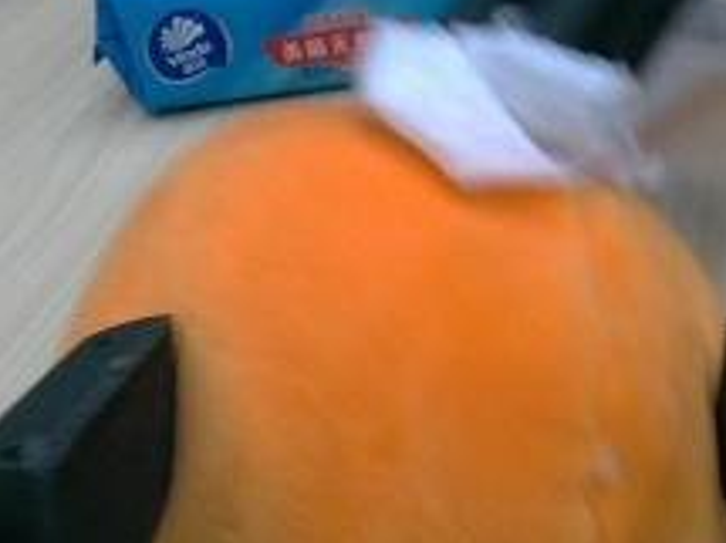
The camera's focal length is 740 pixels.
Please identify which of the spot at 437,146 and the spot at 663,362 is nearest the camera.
It's the spot at 663,362.
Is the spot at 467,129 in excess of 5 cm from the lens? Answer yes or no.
Yes.
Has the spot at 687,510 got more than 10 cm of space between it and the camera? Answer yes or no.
No.
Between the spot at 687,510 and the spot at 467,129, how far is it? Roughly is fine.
It comes to 6 cm.
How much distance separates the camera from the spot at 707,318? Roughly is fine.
It's 10 cm away.
